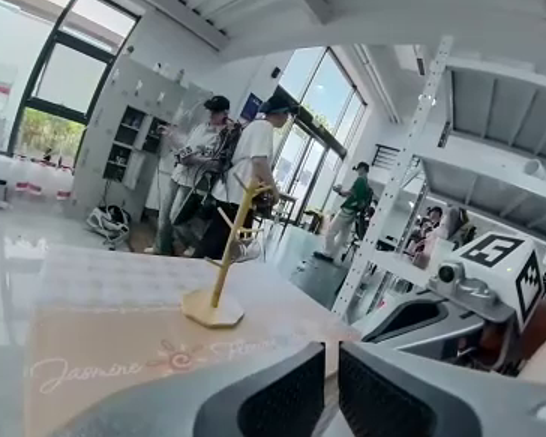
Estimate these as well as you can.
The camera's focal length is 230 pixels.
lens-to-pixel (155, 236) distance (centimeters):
269.0
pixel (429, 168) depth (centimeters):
78.9
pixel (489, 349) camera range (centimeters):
11.8
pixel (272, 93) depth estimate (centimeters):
397.5
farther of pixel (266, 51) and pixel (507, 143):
pixel (266, 51)
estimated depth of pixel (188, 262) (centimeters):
79.4
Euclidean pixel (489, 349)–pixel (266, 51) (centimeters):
330.7
